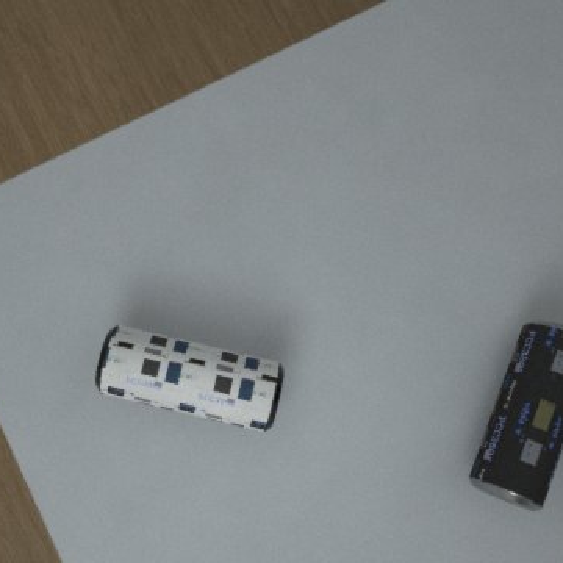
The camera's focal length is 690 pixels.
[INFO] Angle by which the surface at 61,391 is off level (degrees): 0
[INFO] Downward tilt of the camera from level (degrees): 77
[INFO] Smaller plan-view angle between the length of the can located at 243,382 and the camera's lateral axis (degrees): 12
